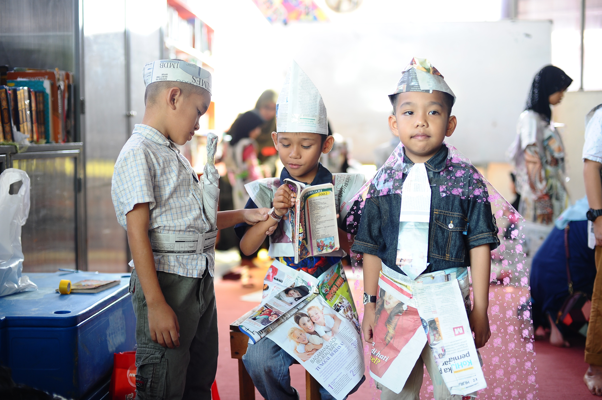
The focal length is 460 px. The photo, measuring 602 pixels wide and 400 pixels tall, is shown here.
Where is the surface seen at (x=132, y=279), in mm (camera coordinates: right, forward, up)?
(-417, 1143, -197)

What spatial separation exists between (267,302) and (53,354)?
60 centimetres

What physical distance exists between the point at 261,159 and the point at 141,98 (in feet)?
4.77

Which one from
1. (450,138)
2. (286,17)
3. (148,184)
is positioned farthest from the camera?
(286,17)

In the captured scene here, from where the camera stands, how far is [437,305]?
1.06 m

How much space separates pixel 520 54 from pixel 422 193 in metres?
3.95

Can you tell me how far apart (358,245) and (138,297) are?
0.56m

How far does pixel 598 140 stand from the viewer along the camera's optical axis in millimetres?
1670

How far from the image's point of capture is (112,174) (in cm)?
264

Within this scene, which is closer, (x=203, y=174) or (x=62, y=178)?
(x=203, y=174)

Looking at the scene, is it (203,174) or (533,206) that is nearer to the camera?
(203,174)

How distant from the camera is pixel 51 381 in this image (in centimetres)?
127

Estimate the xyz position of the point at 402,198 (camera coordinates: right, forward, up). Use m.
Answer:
(0.25, 1.13, 0.00)

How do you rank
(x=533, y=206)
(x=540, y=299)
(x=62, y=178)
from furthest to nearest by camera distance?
(x=533, y=206)
(x=540, y=299)
(x=62, y=178)

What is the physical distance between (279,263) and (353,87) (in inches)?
139

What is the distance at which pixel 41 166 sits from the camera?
1.90 metres

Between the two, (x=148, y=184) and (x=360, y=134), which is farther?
(x=360, y=134)

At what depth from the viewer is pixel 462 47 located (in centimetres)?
441

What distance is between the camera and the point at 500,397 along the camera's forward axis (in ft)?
3.89

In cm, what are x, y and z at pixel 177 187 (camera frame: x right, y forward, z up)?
(-31, 115, 3)

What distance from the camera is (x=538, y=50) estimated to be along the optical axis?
435 centimetres

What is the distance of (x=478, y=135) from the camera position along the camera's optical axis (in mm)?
4477

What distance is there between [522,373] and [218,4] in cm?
484
